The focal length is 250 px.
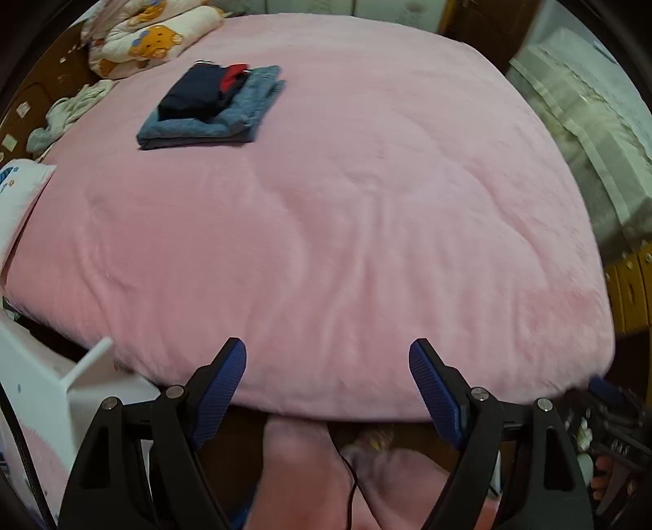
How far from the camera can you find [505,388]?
0.26 metres

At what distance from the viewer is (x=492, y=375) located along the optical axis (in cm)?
26.6

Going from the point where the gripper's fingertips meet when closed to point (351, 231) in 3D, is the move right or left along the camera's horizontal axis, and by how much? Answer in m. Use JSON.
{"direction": "right", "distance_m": 0.037}

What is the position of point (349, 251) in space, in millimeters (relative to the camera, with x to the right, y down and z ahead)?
(33, -31, 314)

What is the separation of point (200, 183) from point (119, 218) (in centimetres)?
16.1

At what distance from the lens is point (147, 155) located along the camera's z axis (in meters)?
0.36

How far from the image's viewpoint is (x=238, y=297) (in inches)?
11.27

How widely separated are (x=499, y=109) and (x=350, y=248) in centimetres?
74.3

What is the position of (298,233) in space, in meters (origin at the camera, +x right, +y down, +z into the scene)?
(-0.033, -0.055, 0.319)

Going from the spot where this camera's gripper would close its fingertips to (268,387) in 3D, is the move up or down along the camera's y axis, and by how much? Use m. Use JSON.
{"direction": "down", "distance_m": 0.091}

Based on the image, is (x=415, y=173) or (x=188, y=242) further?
(x=415, y=173)

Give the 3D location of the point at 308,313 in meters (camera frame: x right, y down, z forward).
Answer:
(-0.017, 0.043, 0.285)

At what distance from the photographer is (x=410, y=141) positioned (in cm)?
39.6

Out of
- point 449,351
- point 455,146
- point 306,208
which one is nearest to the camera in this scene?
point 449,351

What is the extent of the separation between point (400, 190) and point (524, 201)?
0.29 m

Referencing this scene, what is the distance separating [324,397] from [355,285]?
0.14 meters

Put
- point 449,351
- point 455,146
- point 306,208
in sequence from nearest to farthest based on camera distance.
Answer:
point 449,351 → point 306,208 → point 455,146

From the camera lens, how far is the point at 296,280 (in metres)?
0.30

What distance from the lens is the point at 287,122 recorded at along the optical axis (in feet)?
1.30

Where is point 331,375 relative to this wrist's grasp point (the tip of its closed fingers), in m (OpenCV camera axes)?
(0.009, 0.076, 0.134)

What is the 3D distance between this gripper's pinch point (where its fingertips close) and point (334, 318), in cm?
15.6

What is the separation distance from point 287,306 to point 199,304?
0.363 feet

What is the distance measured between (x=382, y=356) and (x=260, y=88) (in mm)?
516

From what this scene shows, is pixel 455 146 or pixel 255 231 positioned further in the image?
pixel 455 146

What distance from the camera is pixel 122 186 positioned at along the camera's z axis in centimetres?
33.2

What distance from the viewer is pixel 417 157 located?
38.2cm

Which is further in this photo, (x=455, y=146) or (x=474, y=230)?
(x=455, y=146)
